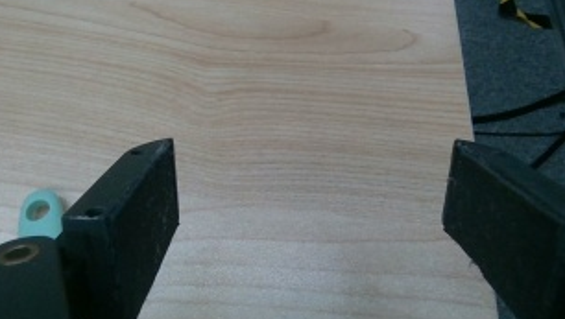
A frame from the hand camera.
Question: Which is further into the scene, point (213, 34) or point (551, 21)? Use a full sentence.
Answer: Of point (213, 34) and point (551, 21), the camera is farther from point (551, 21).

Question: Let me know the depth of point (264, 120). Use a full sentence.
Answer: The depth at point (264, 120) is 17 centimetres.

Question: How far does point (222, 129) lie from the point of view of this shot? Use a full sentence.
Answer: The depth at point (222, 129) is 17 centimetres.

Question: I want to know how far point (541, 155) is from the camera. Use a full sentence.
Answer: The image puts point (541, 155) at a depth of 95 centimetres.

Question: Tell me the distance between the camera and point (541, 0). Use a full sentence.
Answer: Point (541, 0) sits 116 centimetres from the camera.

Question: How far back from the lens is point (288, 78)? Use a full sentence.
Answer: The camera sees point (288, 78) at a depth of 18 centimetres.

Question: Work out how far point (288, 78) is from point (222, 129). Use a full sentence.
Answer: The real-world distance between point (288, 78) and point (222, 129) is approximately 4 centimetres.

